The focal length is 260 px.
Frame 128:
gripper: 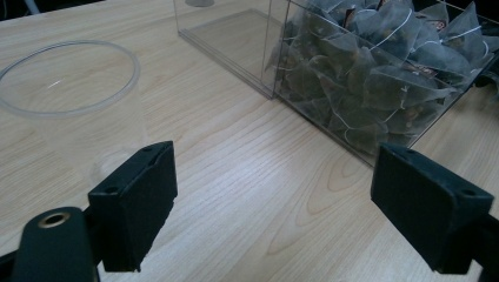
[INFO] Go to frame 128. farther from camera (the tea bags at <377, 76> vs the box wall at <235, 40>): box wall
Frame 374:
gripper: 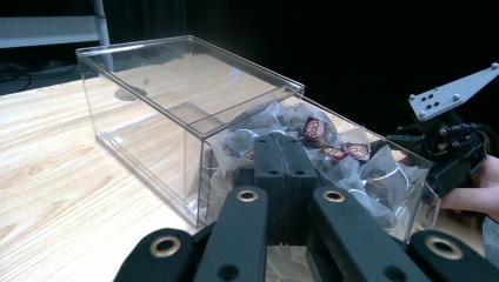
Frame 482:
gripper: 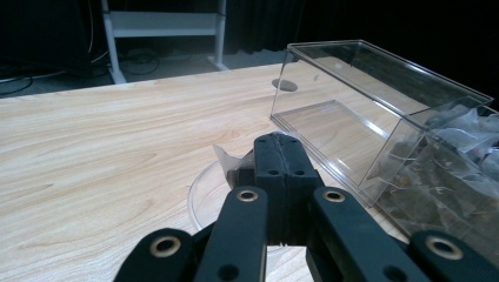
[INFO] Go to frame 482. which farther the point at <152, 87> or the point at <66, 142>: point at <152, 87>
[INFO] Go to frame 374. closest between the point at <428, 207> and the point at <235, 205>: point at <235, 205>
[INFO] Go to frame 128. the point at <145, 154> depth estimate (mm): 84
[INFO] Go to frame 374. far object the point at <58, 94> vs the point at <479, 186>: point at <58, 94>
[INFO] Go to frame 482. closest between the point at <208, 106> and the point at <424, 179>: point at <424, 179>
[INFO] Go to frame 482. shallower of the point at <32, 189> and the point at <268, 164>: point at <268, 164>
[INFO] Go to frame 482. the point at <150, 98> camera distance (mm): 375
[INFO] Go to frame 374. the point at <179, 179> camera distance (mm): 227
